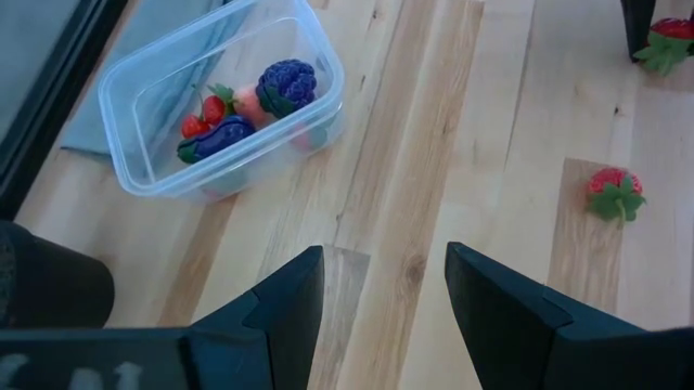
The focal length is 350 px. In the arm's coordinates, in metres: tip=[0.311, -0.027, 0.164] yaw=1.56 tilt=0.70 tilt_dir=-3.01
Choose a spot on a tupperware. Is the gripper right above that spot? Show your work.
Tupperware: pixel (148, 101)
Where the gripper would land: (391, 299)
Gap right in the image ≈ -0.203 m
Gap up in the image ≈ 0.165 m
Image right, in the arm's axes = (cos(yaw), sin(yaw)) = (cos(1.56), sin(1.56)) = (0.011, 1.000)
Image up, in the arm's axes = (-sin(yaw), cos(yaw)) = (-1.000, 0.011)
Move = gap right × image right + gap up × image up = -0.203 × (0.011, 1.000) + 0.165 × (-1.000, 0.011) = (-0.167, -0.201) m
Target = tip + move = (0.311, -0.027) + (-0.167, -0.201) = (0.144, -0.228) m
Length of the move = √((-0.167)² + (-0.201)²) = 0.261 m
Lined up (within 0.02 m)? 0.261 ≥ 0.02, so no
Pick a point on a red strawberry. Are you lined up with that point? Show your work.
Red strawberry: pixel (615, 190)
Where the gripper would land: (391, 299)
Gap right in the image ≈ 0.157 m
Gap up in the image ≈ 0.068 m
Image right, in the arm's axes = (cos(yaw), sin(yaw)) = (cos(1.56), sin(1.56)) = (0.011, 1.000)
Image up, in the arm's axes = (-sin(yaw), cos(yaw)) = (-1.000, 0.011)
Move = gap right × image right + gap up × image up = 0.157 × (0.011, 1.000) + 0.068 × (-1.000, 0.011) = (-0.066, 0.158) m
Target = tip + move = (0.311, -0.027) + (-0.066, 0.158) = (0.245, 0.131) m
Length of the move = √((-0.066)² + 0.158²) = 0.171 m
Lined up (within 0.02 m)? 0.171 ≥ 0.02, so no
